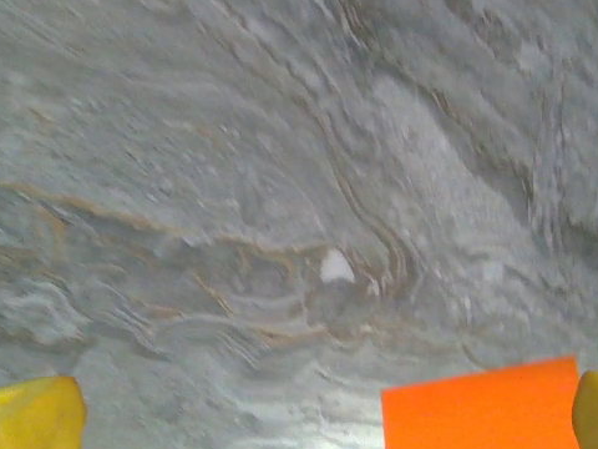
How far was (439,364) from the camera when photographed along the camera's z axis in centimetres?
28.6

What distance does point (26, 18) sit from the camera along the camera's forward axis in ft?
0.657

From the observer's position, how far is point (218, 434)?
0.210 m

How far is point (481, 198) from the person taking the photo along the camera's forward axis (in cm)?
33.7

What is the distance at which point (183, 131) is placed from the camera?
227 millimetres

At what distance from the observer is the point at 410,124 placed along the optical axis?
31.2cm

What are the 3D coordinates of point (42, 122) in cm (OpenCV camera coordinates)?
(-10.1, -4.0, 19.6)

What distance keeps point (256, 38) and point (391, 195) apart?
0.117m

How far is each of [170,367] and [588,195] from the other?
0.387 metres

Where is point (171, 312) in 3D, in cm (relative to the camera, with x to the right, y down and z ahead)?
(-5.4, 3.7, 20.9)

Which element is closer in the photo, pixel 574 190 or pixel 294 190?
pixel 294 190

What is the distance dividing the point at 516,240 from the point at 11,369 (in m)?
0.316

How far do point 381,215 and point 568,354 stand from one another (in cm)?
20.2

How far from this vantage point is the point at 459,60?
1.161 feet

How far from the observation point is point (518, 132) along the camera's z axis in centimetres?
37.9

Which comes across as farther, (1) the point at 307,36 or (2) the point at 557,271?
(2) the point at 557,271

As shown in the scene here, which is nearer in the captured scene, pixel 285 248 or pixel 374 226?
pixel 285 248
